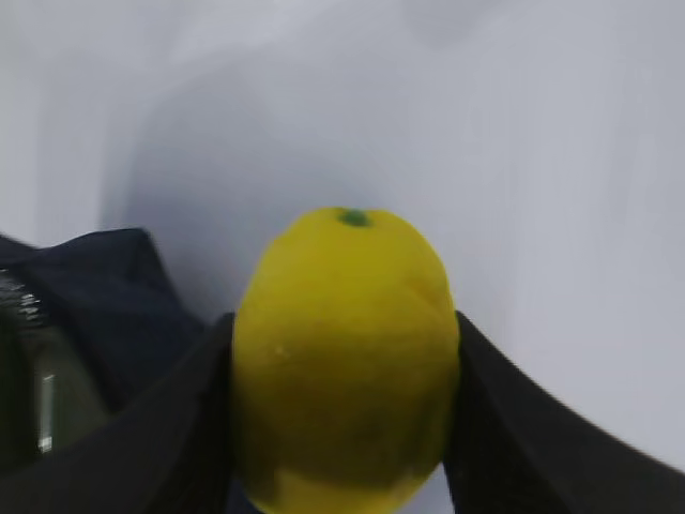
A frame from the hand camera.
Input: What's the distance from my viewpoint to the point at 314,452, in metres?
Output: About 0.094 m.
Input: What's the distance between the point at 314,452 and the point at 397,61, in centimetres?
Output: About 24.2 cm.
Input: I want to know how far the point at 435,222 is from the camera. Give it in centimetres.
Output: About 29.3 cm.
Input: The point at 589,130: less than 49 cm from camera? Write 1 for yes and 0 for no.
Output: 1
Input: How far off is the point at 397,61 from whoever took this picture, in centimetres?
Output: About 29.2 cm.
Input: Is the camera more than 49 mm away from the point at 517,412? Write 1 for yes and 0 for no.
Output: 1
